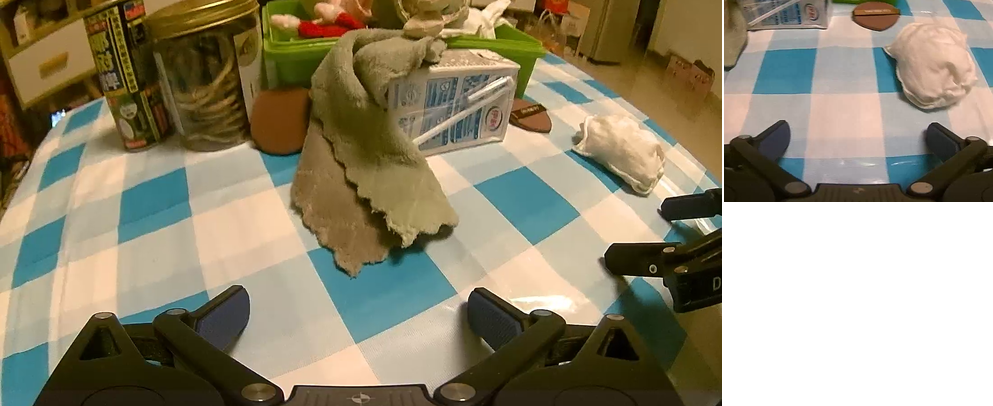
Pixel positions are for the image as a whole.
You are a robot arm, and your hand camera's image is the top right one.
> closer to camera: the checked tablecloth located at column 787, row 70 or the brown disc located at column 875, row 16?
checked tablecloth
> How wide is the brown disc located at column 875, row 16, for grasping purposes (centimeters)? Round it. Leave out the unit.
5
